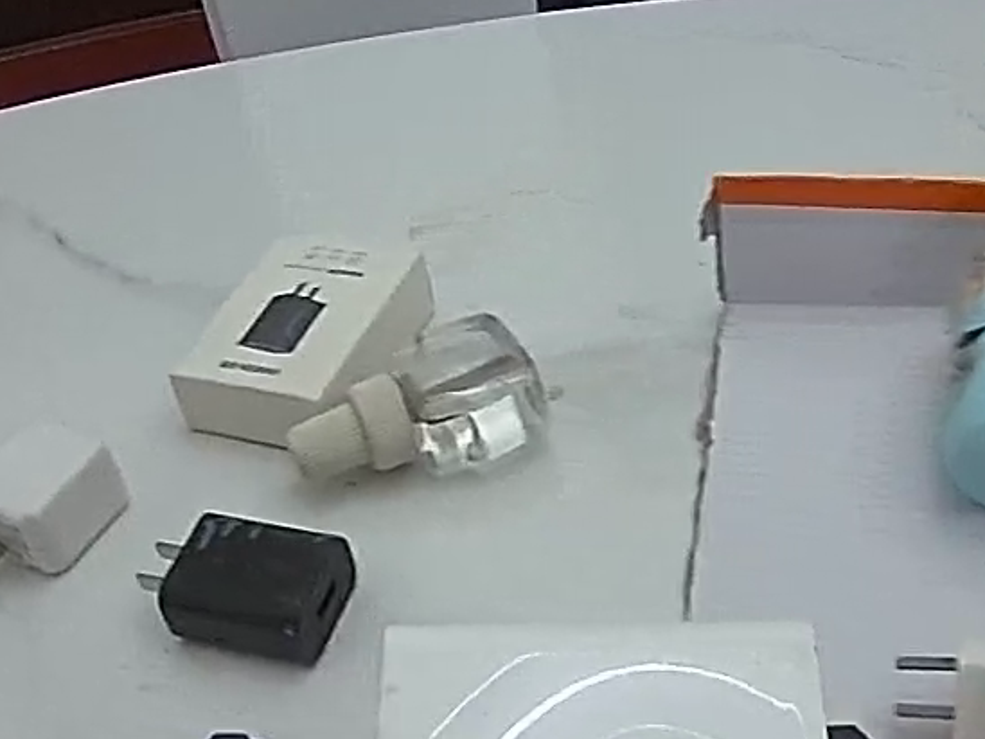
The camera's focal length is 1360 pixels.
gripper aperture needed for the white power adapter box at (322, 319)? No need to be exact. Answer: 8 centimetres
